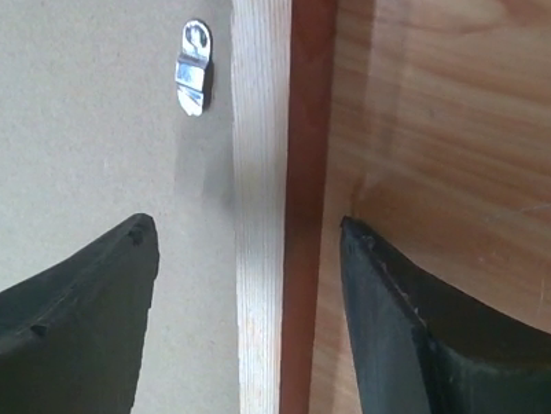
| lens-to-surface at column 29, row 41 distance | 18 centimetres |
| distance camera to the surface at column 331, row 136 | 14 centimetres |
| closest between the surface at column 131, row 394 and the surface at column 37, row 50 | the surface at column 131, row 394 |
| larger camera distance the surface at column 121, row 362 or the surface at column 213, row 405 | the surface at column 213, row 405 |
